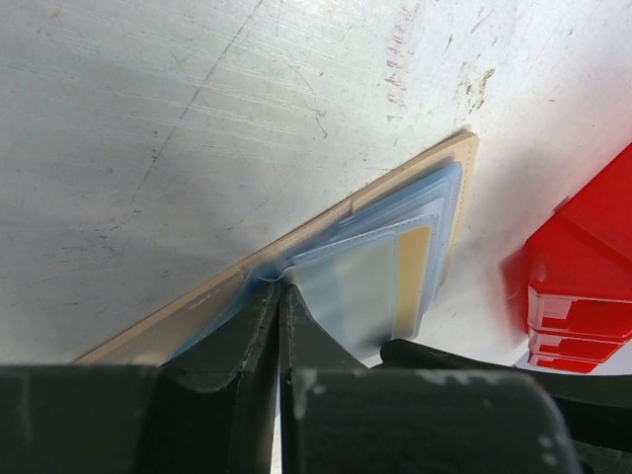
farther object (the point at (320, 304) | the red tray at (628, 217)) = red tray at (628, 217)
camera range to the point at (254, 234) (centimeters) = 12.9
farther from lens, the point at (565, 250) or the point at (276, 231) = point at (565, 250)
range the point at (627, 253) to the red tray at (628, 217) (centimeters) = 2.7
